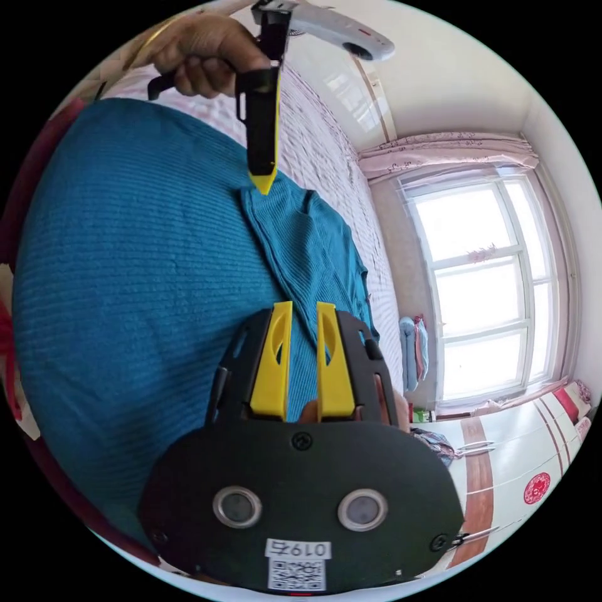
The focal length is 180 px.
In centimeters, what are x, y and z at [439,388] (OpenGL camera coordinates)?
(225.8, -136.9, -224.5)

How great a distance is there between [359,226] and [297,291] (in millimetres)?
926

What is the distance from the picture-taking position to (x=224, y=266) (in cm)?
19.8

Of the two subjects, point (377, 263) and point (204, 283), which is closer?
point (204, 283)

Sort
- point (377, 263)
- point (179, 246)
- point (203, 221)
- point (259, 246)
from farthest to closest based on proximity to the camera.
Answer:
point (377, 263) → point (259, 246) → point (203, 221) → point (179, 246)

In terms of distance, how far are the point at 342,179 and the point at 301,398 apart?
1206mm

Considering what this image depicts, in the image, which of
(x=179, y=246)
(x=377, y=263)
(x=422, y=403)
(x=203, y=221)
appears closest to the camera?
(x=179, y=246)

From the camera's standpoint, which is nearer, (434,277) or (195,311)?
(195,311)

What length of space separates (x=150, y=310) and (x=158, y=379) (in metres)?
0.060

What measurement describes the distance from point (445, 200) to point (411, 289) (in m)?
1.715

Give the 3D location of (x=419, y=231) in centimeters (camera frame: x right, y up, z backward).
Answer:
(169.7, 111.2, -216.3)

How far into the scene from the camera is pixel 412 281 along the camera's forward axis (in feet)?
7.441

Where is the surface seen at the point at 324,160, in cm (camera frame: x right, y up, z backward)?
(10.0, 73.2, -71.4)

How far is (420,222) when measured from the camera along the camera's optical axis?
2.273m

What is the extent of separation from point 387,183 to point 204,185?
119.08 inches

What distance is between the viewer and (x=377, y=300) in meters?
1.014

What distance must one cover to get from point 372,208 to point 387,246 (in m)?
0.638

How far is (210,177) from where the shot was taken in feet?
0.600

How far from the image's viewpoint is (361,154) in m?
1.996

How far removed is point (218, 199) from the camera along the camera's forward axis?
0.633 feet

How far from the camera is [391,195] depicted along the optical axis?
2.207m

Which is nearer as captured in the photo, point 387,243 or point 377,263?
point 377,263

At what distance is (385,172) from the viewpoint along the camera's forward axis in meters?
2.038
